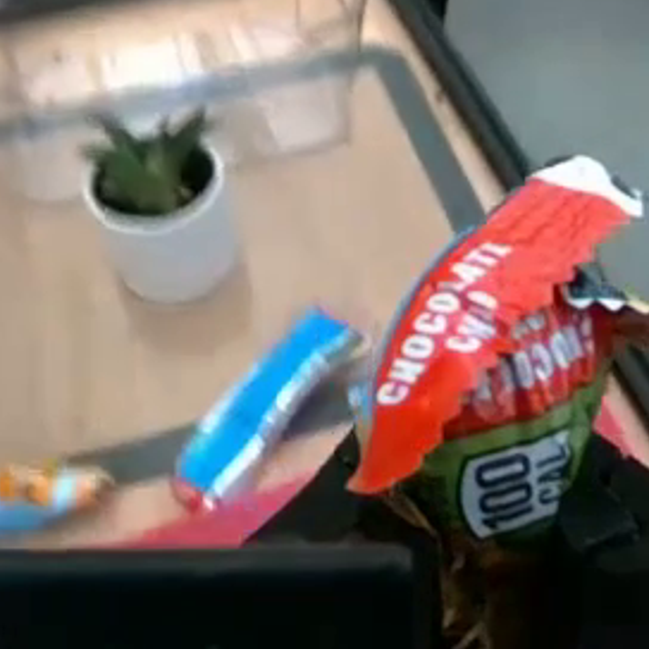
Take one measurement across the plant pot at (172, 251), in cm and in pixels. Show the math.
Physical size ~ 6.9 cm
Opposite edges: (106, 242), (232, 216)
Apparent size = sqrt((232 - 106)**2 + (242 - 216)**2) = 129 px
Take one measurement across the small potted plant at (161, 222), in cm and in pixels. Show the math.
Physical size ~ 9.8 cm
Opposite edges: (146, 132), (175, 301)
Apparent size = sqrt((175 - 146)**2 + (301 - 132)**2) = 171 px
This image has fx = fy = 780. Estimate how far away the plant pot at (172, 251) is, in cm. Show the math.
Depth = focal length * physical size / apparent size = 780 * 6.9 / 129 = 41.7 cm
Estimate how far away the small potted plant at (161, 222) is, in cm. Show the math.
Depth = focal length * physical size / apparent size = 780 * 9.8 / 171 = 44.7 cm
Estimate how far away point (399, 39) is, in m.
0.599
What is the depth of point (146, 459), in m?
0.398
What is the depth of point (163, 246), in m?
0.409
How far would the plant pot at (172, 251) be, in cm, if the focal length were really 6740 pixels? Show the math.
Depth = focal length * physical size / apparent size = 6740 * 6.9 / 129 = 360.5 cm
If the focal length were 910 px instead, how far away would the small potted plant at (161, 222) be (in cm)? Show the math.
Depth = focal length * physical size / apparent size = 910 * 9.8 / 171 = 52.2 cm
